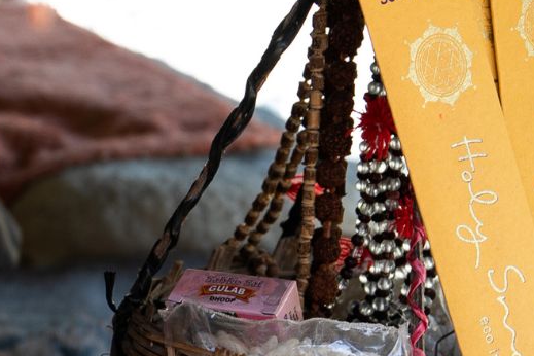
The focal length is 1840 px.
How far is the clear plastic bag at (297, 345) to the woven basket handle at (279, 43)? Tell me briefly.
Around 13.0 cm.
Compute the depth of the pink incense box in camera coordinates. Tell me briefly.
Approximately 82.8 cm.
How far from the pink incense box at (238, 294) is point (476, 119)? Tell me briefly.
Best guess: 13.4 cm.
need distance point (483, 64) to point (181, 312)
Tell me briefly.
About 17.0 cm.
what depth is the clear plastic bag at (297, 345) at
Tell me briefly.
That's 78.5 cm.
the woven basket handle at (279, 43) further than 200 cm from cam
no
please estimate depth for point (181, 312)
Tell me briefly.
Looks like 80.4 cm.
